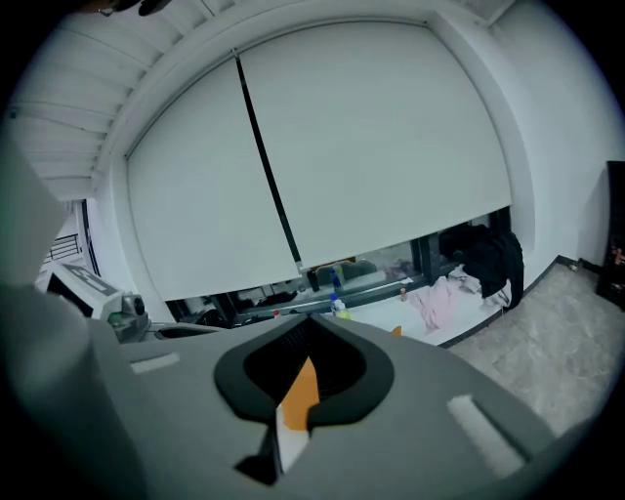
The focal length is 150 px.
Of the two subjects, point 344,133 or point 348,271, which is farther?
point 348,271

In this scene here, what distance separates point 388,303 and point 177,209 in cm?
166.3

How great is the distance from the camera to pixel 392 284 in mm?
971

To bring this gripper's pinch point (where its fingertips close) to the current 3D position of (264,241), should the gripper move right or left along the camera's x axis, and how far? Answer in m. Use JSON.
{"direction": "left", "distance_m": 0.269}

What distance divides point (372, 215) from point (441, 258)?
835 mm

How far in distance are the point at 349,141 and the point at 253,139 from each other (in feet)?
1.790

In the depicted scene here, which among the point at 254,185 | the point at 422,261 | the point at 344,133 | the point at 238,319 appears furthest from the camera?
the point at 238,319

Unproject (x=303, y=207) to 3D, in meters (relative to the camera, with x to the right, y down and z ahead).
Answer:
(-0.045, -0.214, 0.773)

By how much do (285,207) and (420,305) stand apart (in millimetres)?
949

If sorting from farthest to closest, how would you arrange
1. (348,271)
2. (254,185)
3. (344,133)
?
1. (348,271)
2. (254,185)
3. (344,133)

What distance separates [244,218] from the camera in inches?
32.40

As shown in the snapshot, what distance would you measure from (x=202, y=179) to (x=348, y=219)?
0.972m

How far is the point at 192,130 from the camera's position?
73.6 cm

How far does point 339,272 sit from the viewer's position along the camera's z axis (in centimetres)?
128.2

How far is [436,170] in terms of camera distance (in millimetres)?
628

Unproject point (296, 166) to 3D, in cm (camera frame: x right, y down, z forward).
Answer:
(-8.1, -43.3, 73.0)

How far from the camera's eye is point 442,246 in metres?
1.020

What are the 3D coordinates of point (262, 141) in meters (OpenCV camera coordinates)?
(-0.284, -0.613, 0.721)

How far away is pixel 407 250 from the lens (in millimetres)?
1285

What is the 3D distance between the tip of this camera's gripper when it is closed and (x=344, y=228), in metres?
0.702

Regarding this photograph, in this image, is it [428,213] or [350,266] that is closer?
[428,213]

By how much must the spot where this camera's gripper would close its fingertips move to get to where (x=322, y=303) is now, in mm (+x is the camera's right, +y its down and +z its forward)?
(91, 366, 957)

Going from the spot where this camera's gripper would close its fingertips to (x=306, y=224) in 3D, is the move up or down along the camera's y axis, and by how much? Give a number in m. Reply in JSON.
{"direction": "up", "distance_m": 0.179}

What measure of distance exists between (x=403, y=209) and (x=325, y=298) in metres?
0.827

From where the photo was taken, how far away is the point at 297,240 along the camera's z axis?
81.6cm

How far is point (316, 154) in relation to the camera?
0.703 m

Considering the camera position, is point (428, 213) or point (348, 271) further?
point (348, 271)
